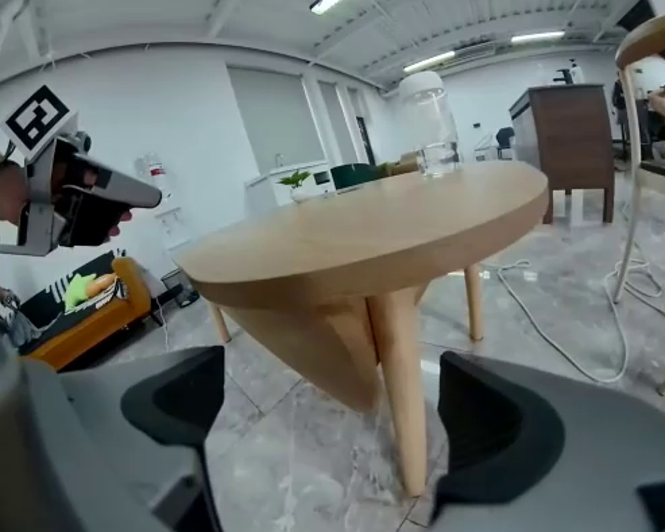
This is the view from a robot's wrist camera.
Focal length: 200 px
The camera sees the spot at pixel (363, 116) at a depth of 4.11 m.
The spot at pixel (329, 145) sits 3.20 m from the camera.
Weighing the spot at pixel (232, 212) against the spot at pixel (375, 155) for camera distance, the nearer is the spot at pixel (232, 212).
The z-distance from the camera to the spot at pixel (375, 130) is 4.18 m.
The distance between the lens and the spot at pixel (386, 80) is 4.08 m.
